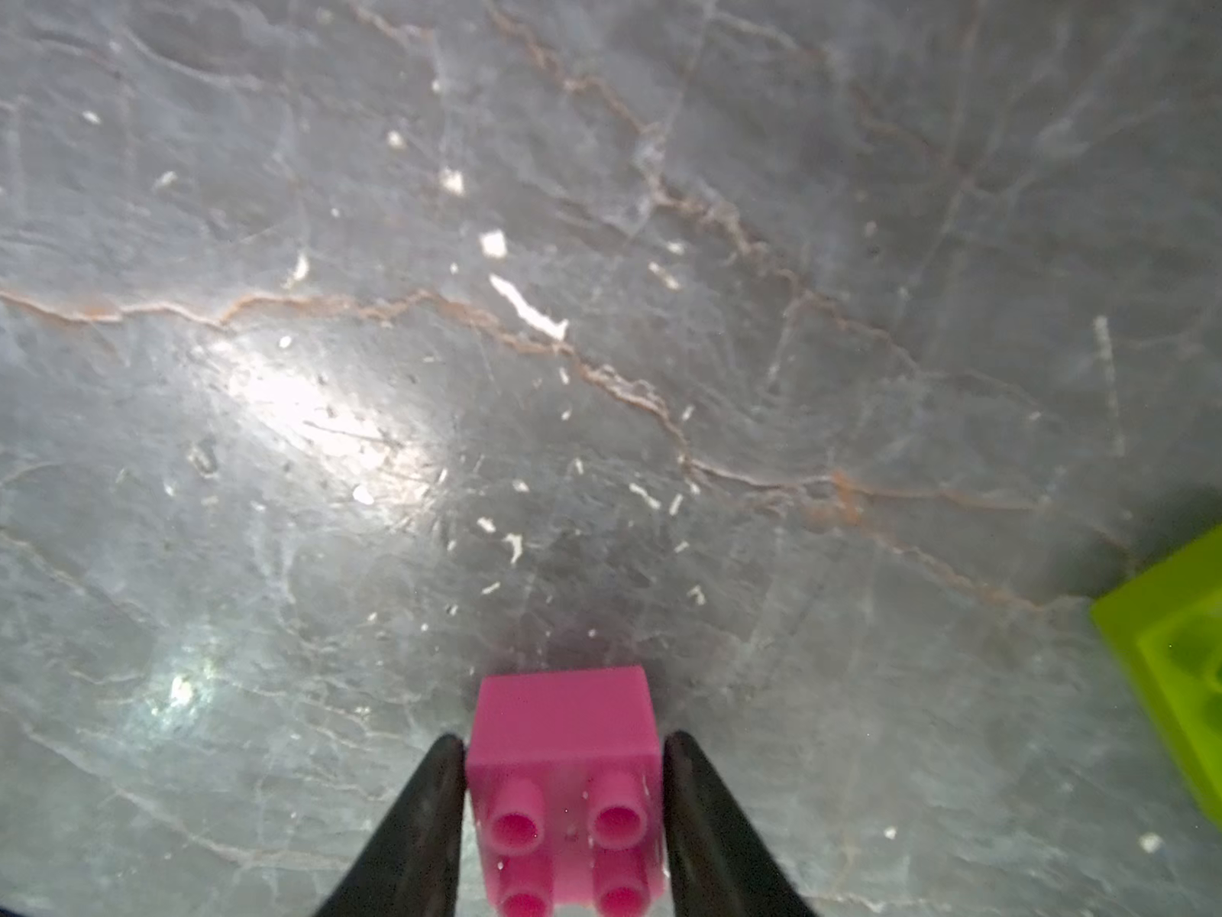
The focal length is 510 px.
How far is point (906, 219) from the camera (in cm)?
7.6
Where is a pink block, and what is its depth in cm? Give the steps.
Position in the image: (567, 746)
Endpoints: (471, 794), (660, 791)
Apparent size = sqrt((660 - 471)**2 + (794 - 791)**2) = 189 px
Physical size ~ 3.0 cm
Depth = focal length * physical size / apparent size = 510 * 3.0 / 189 = 8.1 cm
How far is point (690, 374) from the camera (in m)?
0.08
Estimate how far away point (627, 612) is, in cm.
9.6
